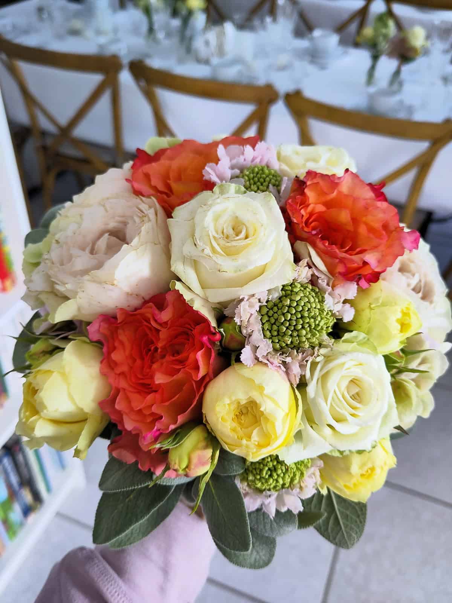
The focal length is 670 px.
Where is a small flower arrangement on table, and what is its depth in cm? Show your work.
Location: (376, 41)
Endpoints: (366, 84), (384, 13)
Size in the image = √((384 - 366)² + (84 - 13)²) = 73 px
Real size ≈ 24.3 cm
Depth = focal length · real size / size in the image = 670 · 24.3 / 73 = 223.0 cm
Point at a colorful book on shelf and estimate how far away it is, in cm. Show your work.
Location: (24, 469)
Endpoints: (11, 437), (38, 505)
Size in the image = √((38 - 11)² + (505 - 437)²) = 73 px
Real size ≈ 17.9 cm
Depth = focal length · real size / size in the image = 670 · 17.9 / 73 = 164.3 cm
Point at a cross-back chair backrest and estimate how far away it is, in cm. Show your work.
Location: (203, 91)
Endpoints: (135, 80), (269, 108)
Size in the image = √((269 - 135)² + (108 - 80)²) = 137 px
Real size ≈ 40.4 cm
Depth = focal length · real size / size in the image = 670 · 40.4 / 137 = 197.6 cm
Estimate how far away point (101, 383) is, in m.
0.849
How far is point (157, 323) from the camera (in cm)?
82.2
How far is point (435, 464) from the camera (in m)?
1.948
